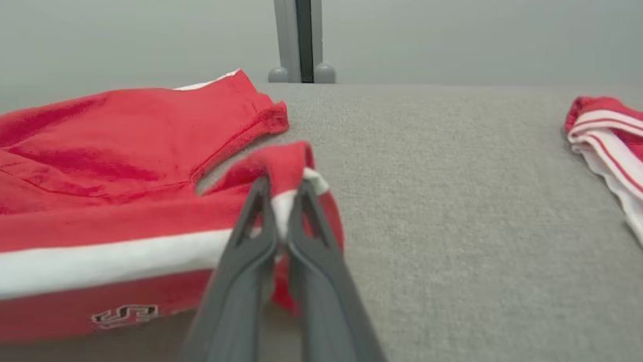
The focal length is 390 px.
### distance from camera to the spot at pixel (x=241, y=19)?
Around 27.4 inches.

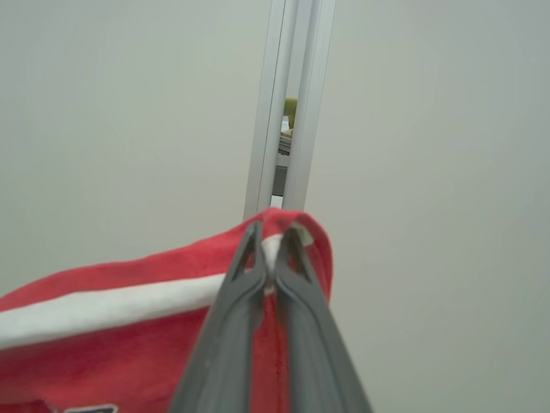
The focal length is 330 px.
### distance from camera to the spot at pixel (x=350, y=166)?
Around 19.0 inches.

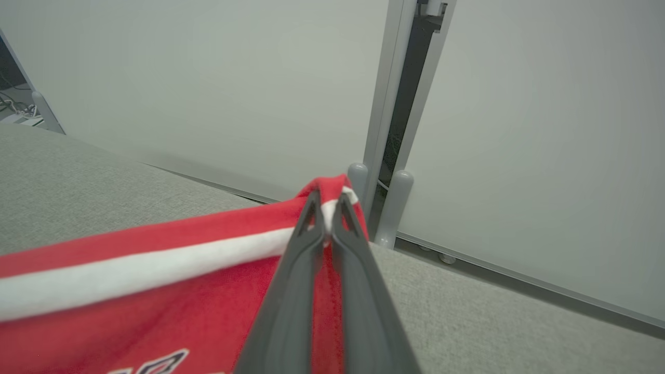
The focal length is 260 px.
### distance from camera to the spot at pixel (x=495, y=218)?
Around 19.8 inches.

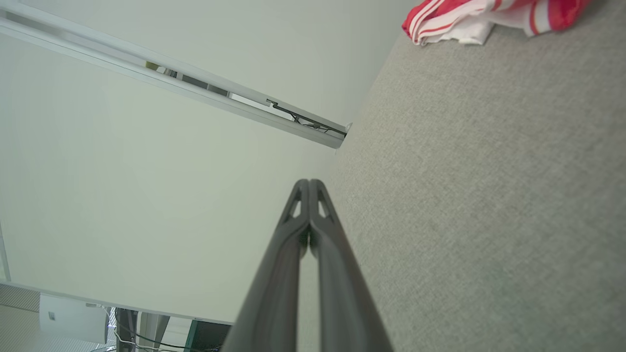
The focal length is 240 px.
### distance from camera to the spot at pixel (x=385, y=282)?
Around 7.9 inches.

